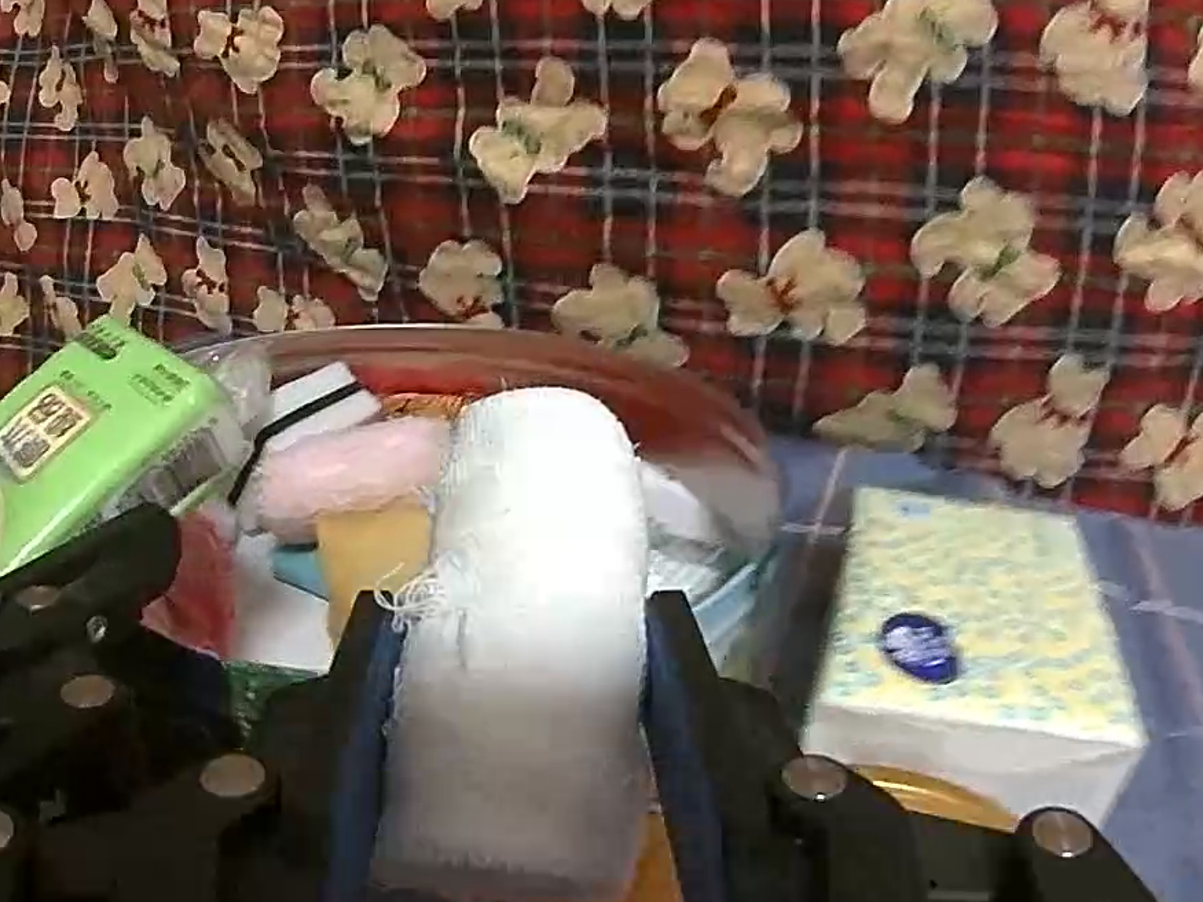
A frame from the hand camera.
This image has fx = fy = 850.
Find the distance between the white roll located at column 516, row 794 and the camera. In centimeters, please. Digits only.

9.6

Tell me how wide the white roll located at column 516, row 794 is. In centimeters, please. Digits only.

3.2

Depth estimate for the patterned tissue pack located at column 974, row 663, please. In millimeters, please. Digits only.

192

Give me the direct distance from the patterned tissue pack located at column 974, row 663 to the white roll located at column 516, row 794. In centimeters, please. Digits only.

15.6

